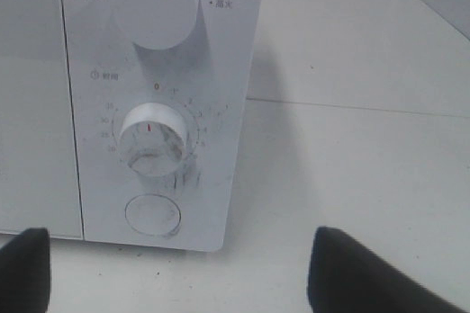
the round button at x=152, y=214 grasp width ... 3.5 cm
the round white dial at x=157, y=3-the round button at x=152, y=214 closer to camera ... the round white dial
